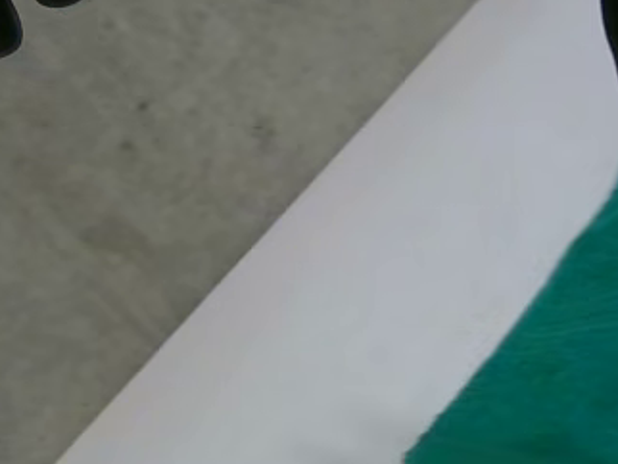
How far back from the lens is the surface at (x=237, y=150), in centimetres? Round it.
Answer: approx. 73 cm
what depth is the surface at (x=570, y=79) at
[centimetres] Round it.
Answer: approx. 51 cm
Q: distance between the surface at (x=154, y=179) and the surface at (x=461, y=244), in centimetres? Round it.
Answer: approx. 35 cm
